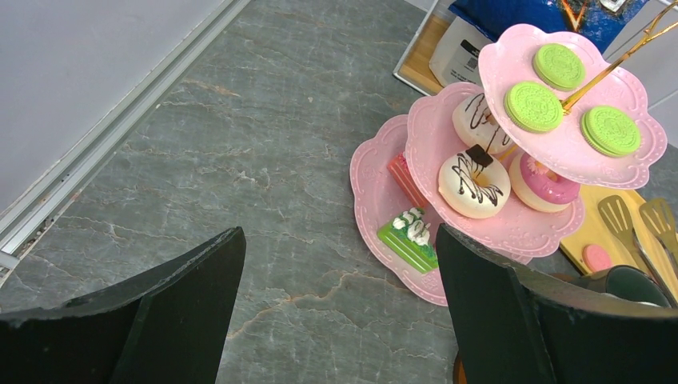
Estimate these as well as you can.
nearer item, pixel (254, 203) vs pixel (221, 27)	pixel (254, 203)
direct distance pixel (221, 27)–pixel (542, 38)	41cm
which nearer pixel (65, 116) vs pixel (542, 38)	pixel (542, 38)
